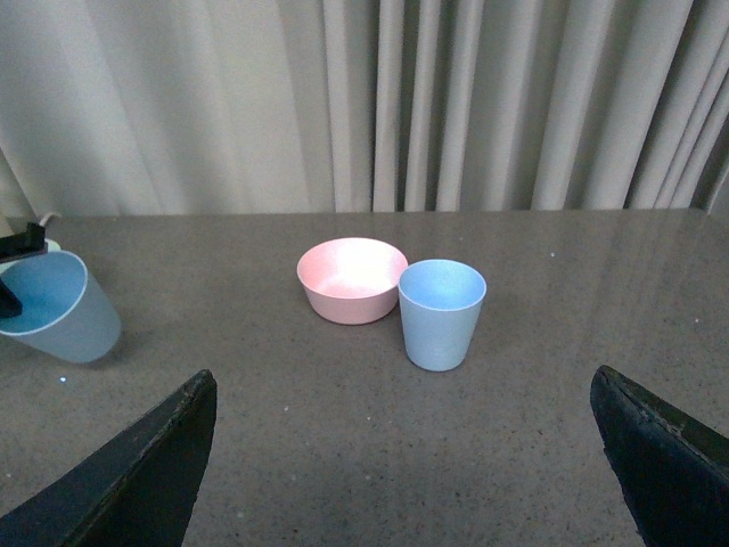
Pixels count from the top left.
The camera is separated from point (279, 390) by 40.7 centimeters.
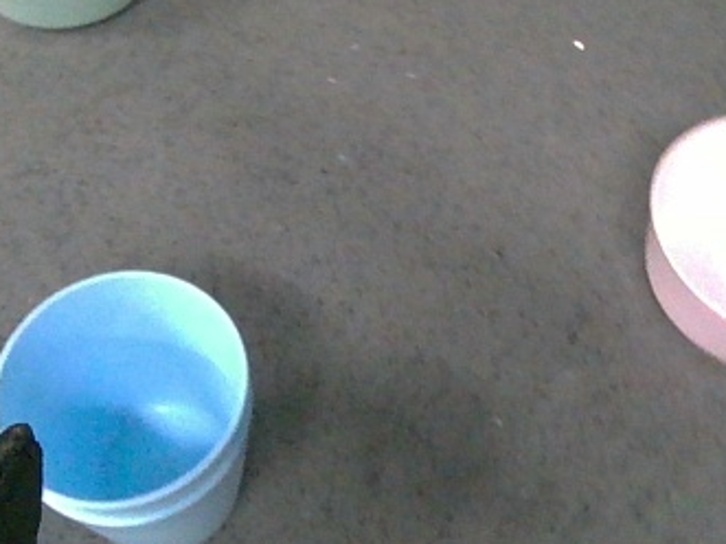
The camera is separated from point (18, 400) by 26.9 centimeters.
